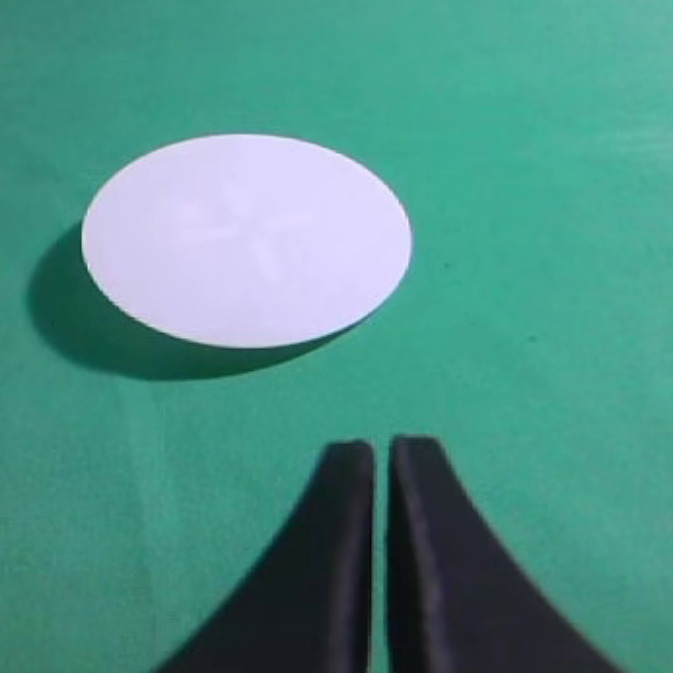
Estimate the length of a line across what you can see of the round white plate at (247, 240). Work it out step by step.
Physical size ~ 11.8 cm
Opposite edges: (82, 241), (413, 241)
Size in pixels = 413 - 82 = 331 px
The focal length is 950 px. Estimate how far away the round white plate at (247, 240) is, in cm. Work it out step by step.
Distance = focal length * physical size / size in pixels = 950 * 11.8 / 331 = 33.9 cm
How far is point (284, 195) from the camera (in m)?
0.366
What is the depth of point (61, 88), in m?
0.452
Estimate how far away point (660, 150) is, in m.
0.390
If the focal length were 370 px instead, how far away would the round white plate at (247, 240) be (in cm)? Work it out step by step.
Distance = focal length * physical size / size in pixels = 370 * 11.8 / 331 = 13.2 cm
